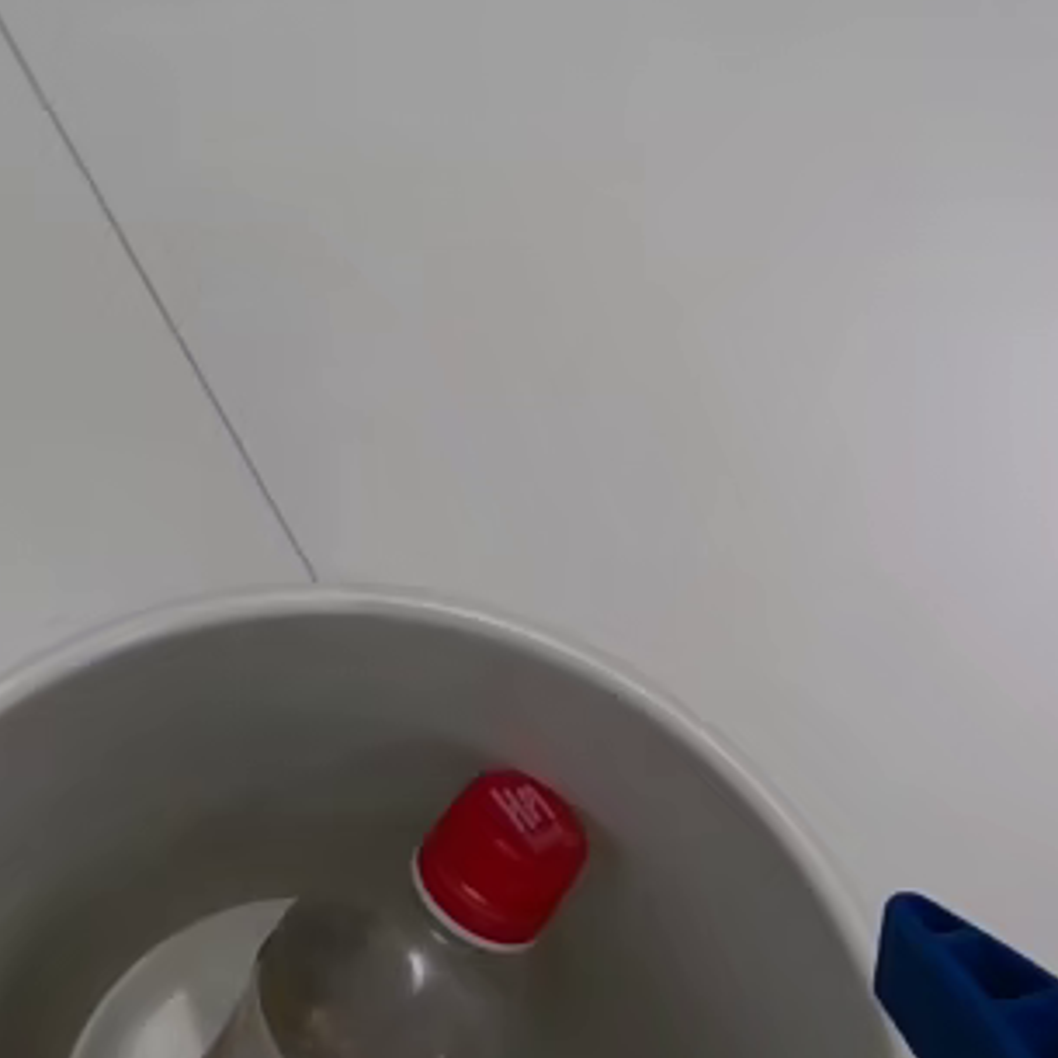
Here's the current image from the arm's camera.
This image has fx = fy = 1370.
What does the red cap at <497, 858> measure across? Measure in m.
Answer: 0.031
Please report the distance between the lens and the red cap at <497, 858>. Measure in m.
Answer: 0.291
